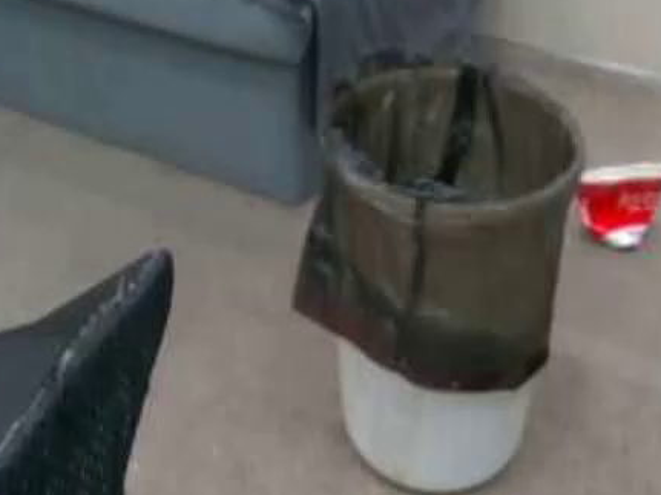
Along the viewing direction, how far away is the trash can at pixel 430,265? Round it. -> 60 cm
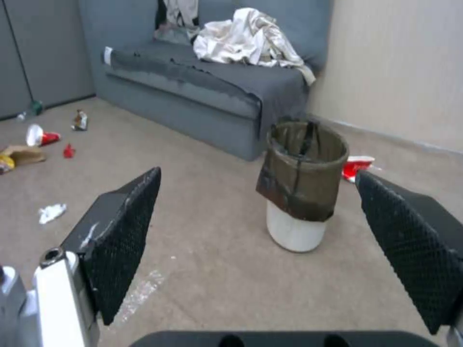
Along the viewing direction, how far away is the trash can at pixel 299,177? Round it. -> 62 cm
